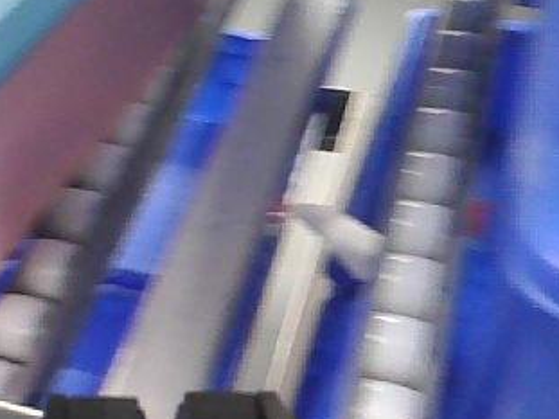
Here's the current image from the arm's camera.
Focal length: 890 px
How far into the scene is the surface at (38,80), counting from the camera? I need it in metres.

0.381 metres

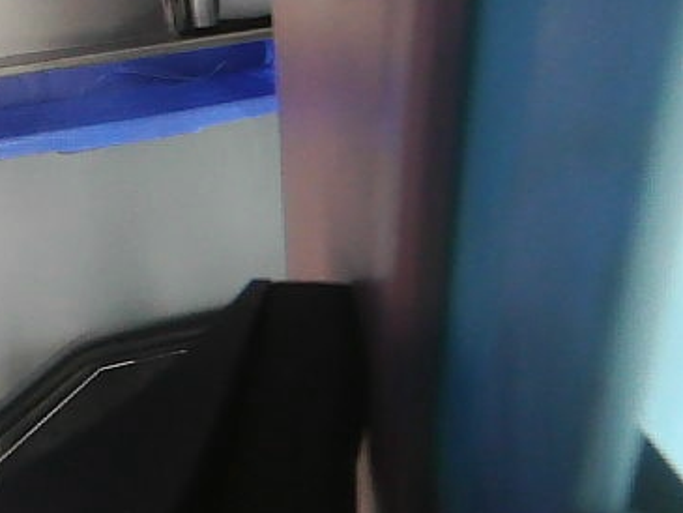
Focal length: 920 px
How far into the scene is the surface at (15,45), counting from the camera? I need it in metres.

0.306 metres

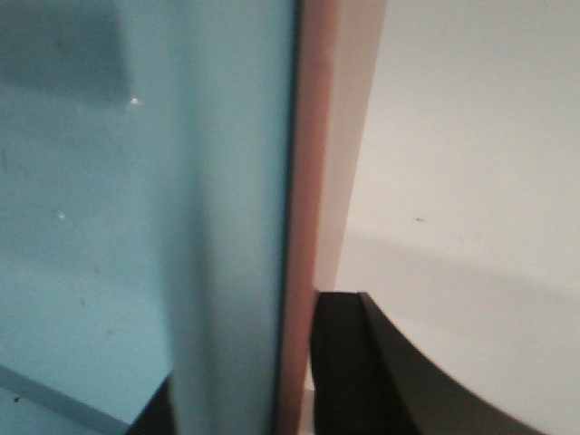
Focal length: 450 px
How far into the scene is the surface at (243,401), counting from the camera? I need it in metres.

0.085 metres

